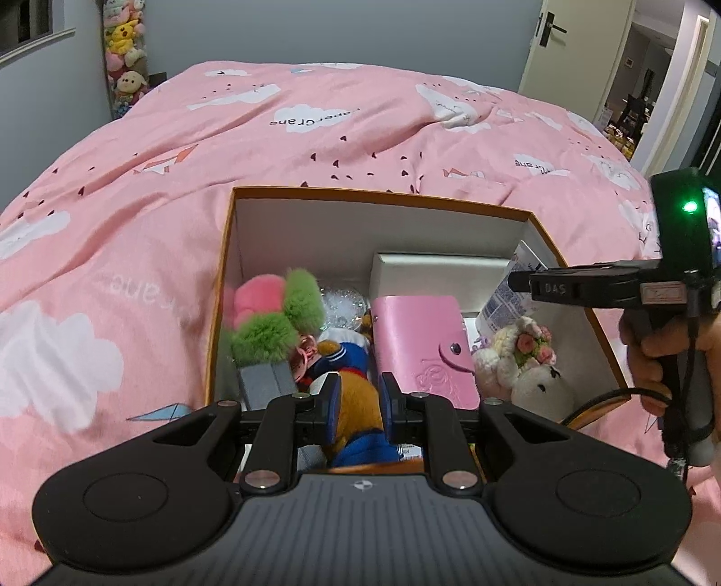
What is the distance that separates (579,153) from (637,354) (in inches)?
35.42

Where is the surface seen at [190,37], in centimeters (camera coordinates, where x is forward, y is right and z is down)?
(129.6, -100.0, -153.4)

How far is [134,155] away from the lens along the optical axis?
43.4 centimetres

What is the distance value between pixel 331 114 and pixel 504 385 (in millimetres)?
575

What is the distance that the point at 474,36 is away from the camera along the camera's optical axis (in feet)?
4.906

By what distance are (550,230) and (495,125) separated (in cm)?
56.6

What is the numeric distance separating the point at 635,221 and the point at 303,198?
0.528 meters

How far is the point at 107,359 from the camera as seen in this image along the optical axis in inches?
7.23

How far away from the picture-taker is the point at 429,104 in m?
0.659

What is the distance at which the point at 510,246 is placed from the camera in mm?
353

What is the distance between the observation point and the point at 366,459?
0.178 meters

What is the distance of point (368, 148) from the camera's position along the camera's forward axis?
1.688ft

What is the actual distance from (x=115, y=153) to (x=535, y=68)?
2265 millimetres

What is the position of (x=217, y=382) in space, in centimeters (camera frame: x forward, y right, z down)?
(17.2, -8.1, 4.5)

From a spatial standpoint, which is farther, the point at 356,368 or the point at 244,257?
the point at 244,257

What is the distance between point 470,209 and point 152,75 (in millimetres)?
2213

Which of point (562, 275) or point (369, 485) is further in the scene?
point (562, 275)

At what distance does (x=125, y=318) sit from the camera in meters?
0.211

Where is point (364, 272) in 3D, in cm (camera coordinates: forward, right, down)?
(35.5, 0.1, -3.1)

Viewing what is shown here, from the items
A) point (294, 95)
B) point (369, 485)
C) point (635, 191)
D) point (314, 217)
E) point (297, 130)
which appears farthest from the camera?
point (635, 191)

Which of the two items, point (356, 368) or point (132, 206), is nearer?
point (356, 368)

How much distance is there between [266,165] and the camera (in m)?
0.434

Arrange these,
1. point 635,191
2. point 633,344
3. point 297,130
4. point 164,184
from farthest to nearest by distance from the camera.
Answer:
point 635,191, point 297,130, point 164,184, point 633,344
